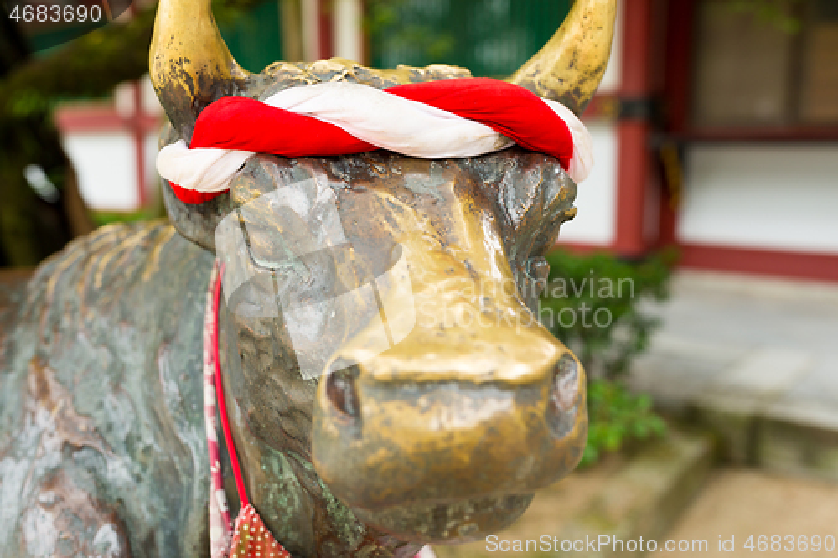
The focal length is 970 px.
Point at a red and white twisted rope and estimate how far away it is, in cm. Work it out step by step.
Location: (372, 129)
Endpoints: (161, 149), (574, 116)
Apparent span = sqrt((574 - 161)**2 + (149 - 116)**2) = 414 px
Actual span ~ 34.0 cm
Depth = focal length * actual span / apparent span = 970 * 34.0 / 414 = 79.7 cm
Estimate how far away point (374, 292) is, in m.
0.768
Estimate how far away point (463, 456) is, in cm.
71.3
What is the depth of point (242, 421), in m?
0.848
